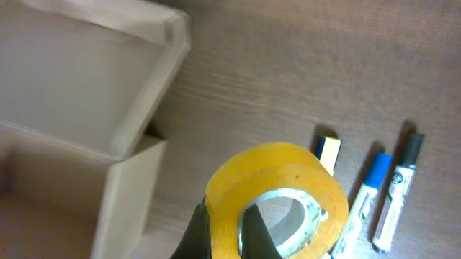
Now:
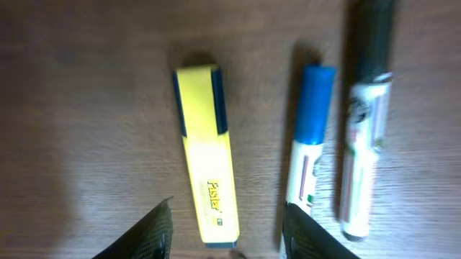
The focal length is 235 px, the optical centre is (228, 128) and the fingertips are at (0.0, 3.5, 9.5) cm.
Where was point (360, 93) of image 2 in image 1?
[401, 171]
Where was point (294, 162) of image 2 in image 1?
[360, 195]
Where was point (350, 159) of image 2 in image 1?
[389, 201]
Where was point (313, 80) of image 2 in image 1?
[380, 158]
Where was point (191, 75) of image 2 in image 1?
[332, 141]
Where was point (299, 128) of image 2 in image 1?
[367, 178]
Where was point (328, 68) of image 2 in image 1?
[389, 155]
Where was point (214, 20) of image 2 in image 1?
[343, 120]
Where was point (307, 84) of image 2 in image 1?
[376, 159]
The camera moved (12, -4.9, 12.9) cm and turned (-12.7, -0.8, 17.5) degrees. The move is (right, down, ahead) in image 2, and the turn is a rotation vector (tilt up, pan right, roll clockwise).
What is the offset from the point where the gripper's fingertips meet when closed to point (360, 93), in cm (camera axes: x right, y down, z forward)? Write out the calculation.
In image 1: (401, 171)
Lens distortion: too large to triangulate
Depth ≈ 11.2 cm
Right of the camera = (x − centre x) × depth ÷ focal length = (360 − 228) × 11.2 ÷ 235 = 6.3 cm
Down from the camera = (y − centre y) × depth ÷ focal length = (93 − 128) × 11.2 ÷ 235 = -1.7 cm
From the fingertips = (right, down, depth) − fingertips = (6.3, -1.7, 11.2) − (0.0, 3.5, 9.5) = (6.3, -5.2, 1.7) cm
Between the fingers? no
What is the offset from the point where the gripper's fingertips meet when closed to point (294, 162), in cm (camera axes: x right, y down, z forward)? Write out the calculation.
In image 1: (360, 195)
Lens distortion: small
Corrected for the turn = (360, 195) rotated by (12.7, 0.8, -17.5) degrees = (368, 100)
Disparity in x = 368 − 294 = 74 px
Pixels from centre = 368 − 228 = 140 px
Depth = (focal length × move right − pixels from centre × move ahead) ÷ disparity = (235 × 12 − 140 × 12.9) ÷ 74 = (2820 − 1806) ÷ 74 = 1014 ÷ 74 = 13.7 cm
Right of the camera = (x − centre x) × depth ÷ focal length = (294 − 228) × 13.7 ÷ 235 = 3.8 cm
Down from the camera = (y − centre y) × depth ÷ focal length = (162 − 128) × 13.7 ÷ 235 = 2.0 cm
From the fingertips = (right, down, depth) − fingertips = (3.8, 2.0, 13.7) − (0.0, 3.5, 9.5) = (3.8, -1.5, 4.2) cm
Between the fingers? no
